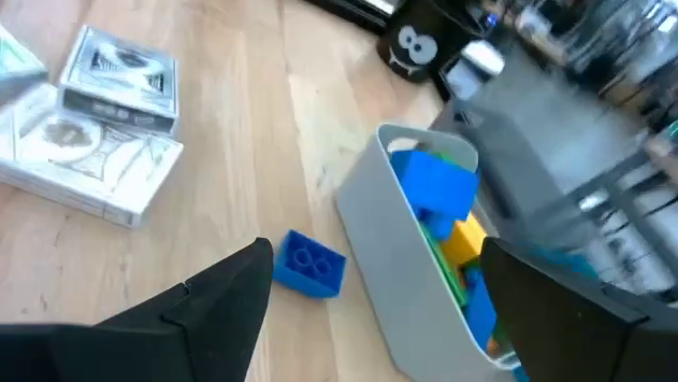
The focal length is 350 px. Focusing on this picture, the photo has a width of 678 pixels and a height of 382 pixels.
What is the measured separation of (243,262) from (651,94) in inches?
216.91

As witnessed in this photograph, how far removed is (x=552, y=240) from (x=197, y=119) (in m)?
0.411

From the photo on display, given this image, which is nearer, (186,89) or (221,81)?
(186,89)

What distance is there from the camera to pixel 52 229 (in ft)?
0.636

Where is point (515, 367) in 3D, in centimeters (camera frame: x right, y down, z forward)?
(10.5, 10.5, 20.2)

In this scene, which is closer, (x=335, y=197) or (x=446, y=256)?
(x=446, y=256)

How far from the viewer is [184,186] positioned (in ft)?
0.826

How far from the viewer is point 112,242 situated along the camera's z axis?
0.206m

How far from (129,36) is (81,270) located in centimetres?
22.1

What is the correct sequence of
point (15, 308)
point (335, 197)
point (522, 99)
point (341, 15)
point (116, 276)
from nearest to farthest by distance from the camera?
point (15, 308) < point (116, 276) < point (335, 197) < point (341, 15) < point (522, 99)

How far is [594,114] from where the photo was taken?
438.9 cm

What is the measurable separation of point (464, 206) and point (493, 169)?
0.256m

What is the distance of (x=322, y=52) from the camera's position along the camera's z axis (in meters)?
0.478

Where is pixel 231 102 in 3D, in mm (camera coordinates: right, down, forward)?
(-101, -83, 327)

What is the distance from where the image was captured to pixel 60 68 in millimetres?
255

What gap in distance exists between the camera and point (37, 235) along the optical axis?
18.9 cm

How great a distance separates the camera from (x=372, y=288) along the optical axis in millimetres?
273

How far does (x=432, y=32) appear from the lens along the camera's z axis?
0.507 m

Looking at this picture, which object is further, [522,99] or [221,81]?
[522,99]

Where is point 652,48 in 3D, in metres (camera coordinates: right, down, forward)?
(3.615, -1.634, 3.937)

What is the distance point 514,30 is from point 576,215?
8.059ft

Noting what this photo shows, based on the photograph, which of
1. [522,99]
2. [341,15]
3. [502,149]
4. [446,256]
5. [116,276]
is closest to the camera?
[116,276]

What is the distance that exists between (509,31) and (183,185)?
3.078 meters
